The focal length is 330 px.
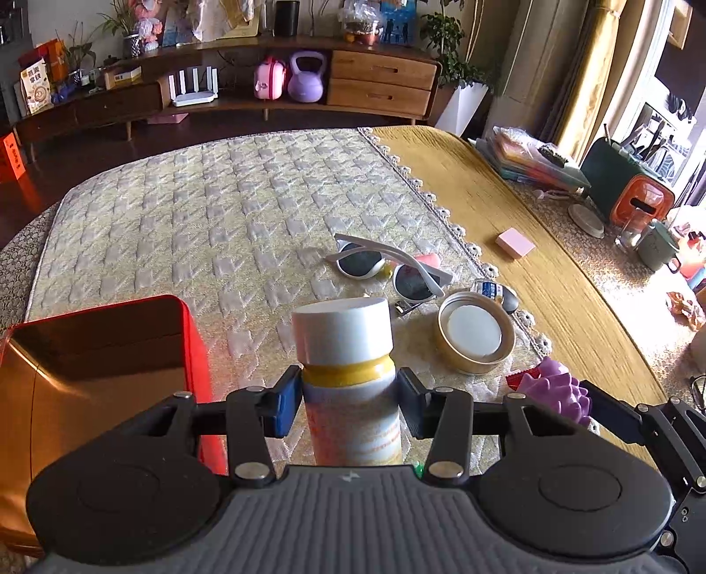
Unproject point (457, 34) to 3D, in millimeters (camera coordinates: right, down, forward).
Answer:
(538, -1290, 1195)

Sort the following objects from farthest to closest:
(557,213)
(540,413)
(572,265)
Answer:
(557,213) → (572,265) → (540,413)

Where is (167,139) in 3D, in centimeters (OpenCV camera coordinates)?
(-93.8, -79.7, 138.1)

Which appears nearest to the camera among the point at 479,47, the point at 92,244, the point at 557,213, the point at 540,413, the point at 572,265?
the point at 540,413

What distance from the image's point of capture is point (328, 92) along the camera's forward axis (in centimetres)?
133.7

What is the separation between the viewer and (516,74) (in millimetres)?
1243

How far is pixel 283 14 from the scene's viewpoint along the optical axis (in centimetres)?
117.4

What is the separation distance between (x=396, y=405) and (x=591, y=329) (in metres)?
0.335

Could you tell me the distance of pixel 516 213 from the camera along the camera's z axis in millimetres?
441

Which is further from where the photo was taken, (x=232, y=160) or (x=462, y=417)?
(x=232, y=160)

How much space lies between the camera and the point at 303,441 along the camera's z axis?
21.8 cm

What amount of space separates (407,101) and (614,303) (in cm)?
140.5

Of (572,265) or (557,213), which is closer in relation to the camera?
(572,265)

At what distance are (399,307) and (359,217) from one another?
0.134 meters

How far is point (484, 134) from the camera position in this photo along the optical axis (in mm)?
1630

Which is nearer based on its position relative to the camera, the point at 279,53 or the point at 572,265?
the point at 572,265

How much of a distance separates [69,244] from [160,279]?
167 mm

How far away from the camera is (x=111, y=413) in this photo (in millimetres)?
201

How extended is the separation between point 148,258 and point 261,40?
1.498 m

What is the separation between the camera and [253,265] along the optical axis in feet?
1.029

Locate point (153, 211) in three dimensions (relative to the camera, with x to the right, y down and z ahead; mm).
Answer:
(-242, -102, 348)

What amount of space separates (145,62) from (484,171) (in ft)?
5.603

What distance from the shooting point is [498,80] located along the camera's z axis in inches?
53.24
